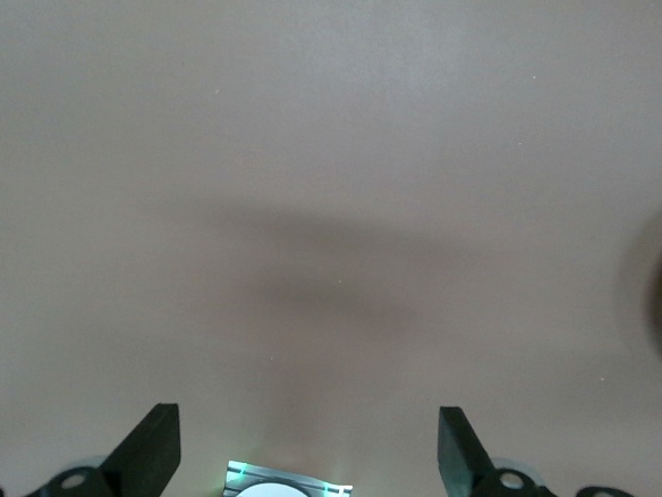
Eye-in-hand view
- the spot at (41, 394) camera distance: 67.4 cm
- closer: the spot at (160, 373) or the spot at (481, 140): the spot at (481, 140)
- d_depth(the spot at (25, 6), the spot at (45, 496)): 41.9 cm
